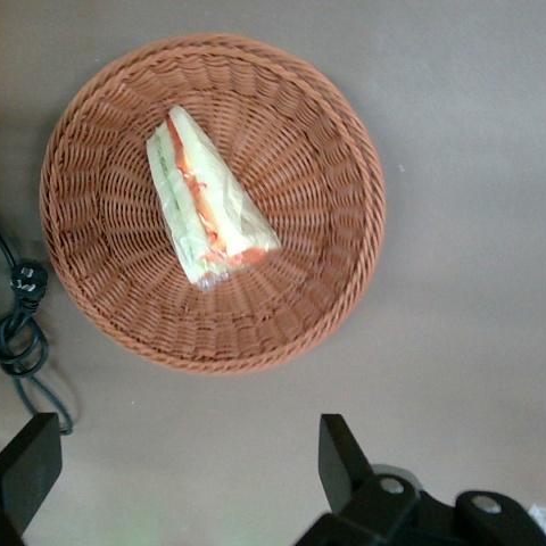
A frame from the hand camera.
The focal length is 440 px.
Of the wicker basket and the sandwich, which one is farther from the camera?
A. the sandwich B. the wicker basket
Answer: B. the wicker basket
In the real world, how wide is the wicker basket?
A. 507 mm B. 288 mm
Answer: B. 288 mm
